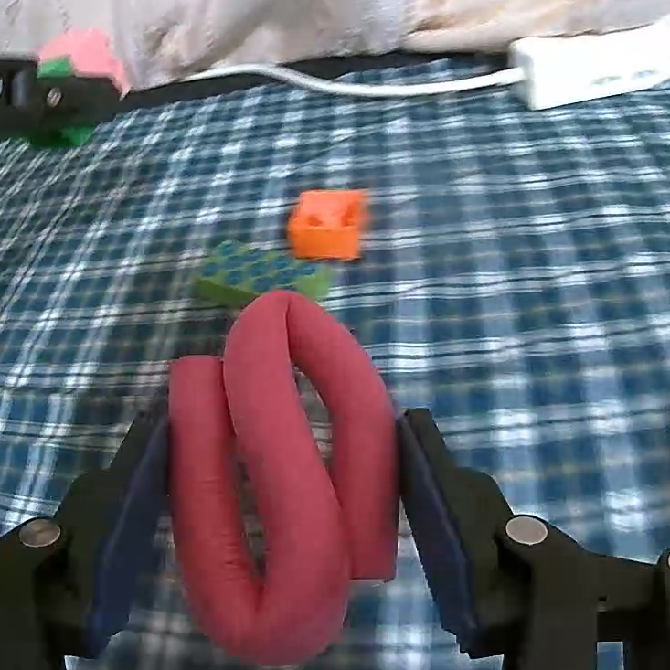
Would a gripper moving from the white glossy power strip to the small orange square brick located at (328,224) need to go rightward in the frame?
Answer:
No.
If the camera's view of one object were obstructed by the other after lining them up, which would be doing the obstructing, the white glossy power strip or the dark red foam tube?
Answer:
The dark red foam tube.
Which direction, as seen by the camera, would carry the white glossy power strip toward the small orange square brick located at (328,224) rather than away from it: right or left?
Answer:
Left.
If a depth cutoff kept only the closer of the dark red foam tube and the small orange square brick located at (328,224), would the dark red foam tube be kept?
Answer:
Yes.
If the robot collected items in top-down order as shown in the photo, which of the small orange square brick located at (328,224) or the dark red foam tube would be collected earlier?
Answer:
The small orange square brick.
